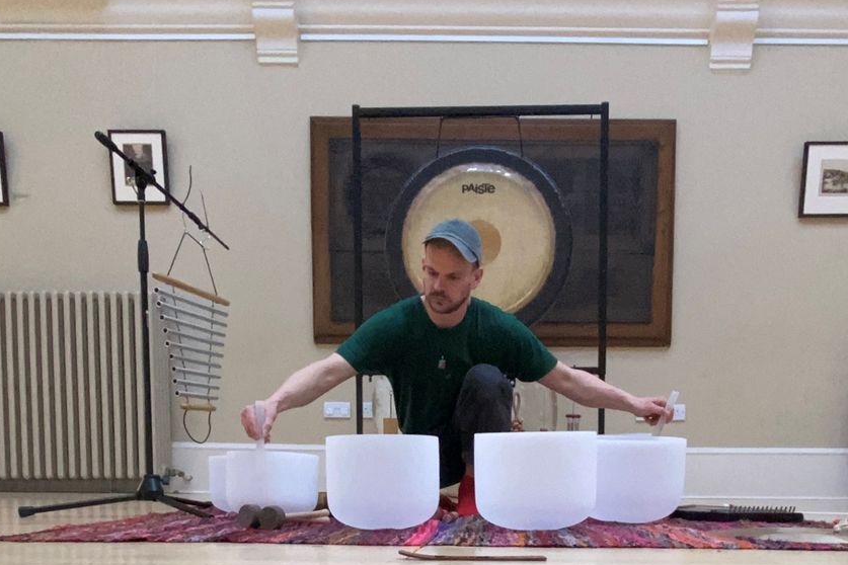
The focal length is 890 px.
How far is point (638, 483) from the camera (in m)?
1.945
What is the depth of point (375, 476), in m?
1.790
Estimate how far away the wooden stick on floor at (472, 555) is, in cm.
160.5
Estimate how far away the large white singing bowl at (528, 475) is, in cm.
176.8
